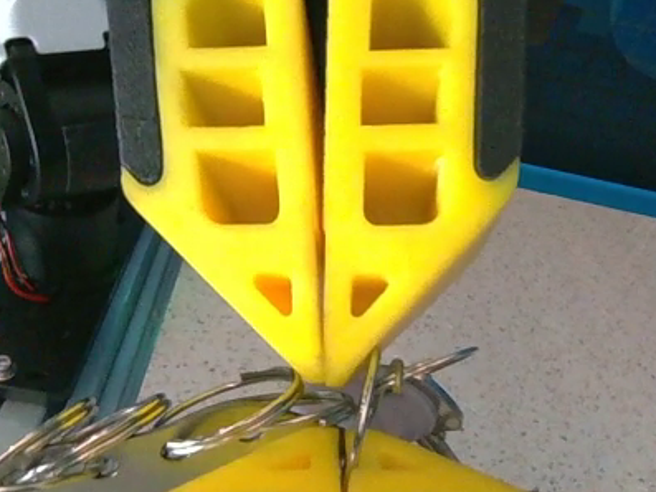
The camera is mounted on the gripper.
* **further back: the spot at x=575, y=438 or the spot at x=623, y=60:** The spot at x=623, y=60
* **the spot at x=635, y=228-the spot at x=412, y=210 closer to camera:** The spot at x=412, y=210
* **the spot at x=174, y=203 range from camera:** 9cm
